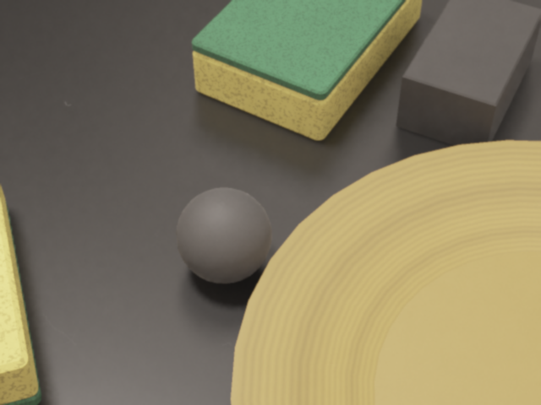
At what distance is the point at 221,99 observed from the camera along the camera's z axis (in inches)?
19.06

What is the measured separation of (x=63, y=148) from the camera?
1.532ft

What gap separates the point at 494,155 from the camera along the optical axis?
440mm

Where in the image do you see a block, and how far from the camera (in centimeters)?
[468,70], 45.2 centimeters

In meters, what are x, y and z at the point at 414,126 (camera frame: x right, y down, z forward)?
(0.069, -0.036, 0.469)

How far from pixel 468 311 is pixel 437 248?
0.106ft

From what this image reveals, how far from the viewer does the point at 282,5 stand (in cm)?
48.6

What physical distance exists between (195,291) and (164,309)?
0.051ft

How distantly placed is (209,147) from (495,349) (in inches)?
6.56

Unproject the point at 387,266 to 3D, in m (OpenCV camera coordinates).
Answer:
(0.049, 0.027, 0.408)

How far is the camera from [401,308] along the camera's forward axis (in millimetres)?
400

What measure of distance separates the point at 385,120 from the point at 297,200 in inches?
2.68

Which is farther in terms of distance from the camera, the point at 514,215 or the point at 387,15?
the point at 387,15

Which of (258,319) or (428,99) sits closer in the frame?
(258,319)

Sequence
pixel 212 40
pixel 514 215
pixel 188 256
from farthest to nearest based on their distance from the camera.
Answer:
pixel 212 40 → pixel 514 215 → pixel 188 256

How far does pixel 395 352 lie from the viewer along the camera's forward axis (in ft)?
1.267

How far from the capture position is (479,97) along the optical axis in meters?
0.440

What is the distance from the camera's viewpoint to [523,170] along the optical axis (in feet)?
1.432
